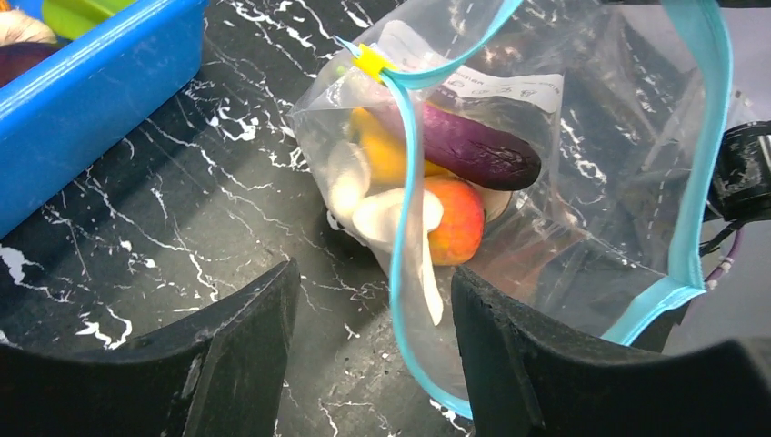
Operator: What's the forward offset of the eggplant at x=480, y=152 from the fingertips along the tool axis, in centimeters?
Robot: Around 12.6 cm to go.
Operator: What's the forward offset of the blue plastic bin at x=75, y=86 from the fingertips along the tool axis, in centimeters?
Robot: Around 10.0 cm to go.
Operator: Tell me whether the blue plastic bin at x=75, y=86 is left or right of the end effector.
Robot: Easy: left.
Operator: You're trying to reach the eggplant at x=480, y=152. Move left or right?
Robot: Right, I think.
